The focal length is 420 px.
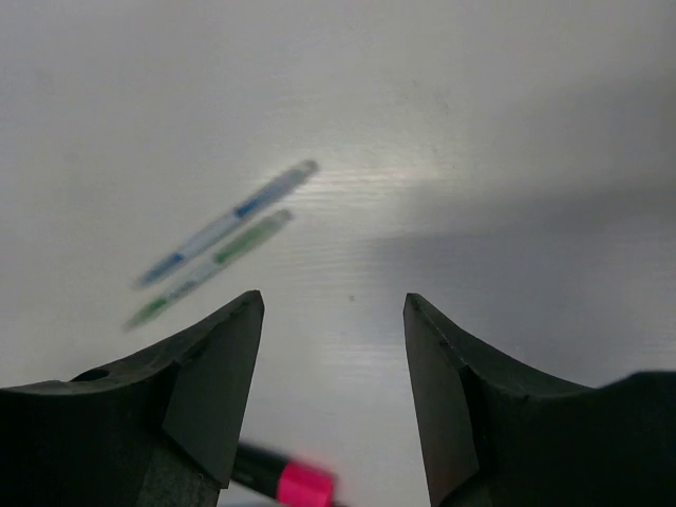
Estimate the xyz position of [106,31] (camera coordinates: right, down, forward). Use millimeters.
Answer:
(-148, -135, 252)

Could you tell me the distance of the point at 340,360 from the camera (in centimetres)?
24.7

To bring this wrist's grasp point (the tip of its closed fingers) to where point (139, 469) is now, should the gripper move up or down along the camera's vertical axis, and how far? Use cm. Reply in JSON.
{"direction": "down", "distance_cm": 1.6}

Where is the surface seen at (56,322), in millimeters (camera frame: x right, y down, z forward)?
(-223, 55, 314)

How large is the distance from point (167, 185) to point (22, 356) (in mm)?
212

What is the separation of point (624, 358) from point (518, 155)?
112mm

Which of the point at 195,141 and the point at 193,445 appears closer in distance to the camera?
the point at 193,445

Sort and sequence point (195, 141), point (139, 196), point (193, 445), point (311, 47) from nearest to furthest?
point (193, 445) < point (311, 47) < point (195, 141) < point (139, 196)

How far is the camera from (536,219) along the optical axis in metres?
0.200

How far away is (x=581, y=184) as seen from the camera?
192 millimetres

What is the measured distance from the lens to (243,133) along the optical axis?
0.237m

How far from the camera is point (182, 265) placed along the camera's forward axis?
0.879 feet

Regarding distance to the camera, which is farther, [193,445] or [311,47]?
[311,47]

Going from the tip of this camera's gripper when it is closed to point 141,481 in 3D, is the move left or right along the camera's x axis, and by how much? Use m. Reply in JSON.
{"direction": "left", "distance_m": 0.029}

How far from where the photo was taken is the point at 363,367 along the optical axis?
9.58 inches

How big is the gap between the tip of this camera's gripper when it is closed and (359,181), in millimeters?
93

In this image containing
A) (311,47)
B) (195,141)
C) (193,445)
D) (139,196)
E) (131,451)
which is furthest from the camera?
(139,196)

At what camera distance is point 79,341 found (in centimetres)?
31.1

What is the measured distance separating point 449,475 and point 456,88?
0.172 m

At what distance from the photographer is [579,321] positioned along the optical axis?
0.668 ft

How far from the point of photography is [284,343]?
257 mm

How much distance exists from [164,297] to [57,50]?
0.571ft

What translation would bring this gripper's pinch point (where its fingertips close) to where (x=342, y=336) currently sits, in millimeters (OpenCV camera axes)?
(3, 31, 95)

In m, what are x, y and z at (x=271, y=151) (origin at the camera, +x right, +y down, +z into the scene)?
(-0.043, -0.056, 0.234)

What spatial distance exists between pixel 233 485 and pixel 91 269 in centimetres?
18.4

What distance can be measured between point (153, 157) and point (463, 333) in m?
0.230
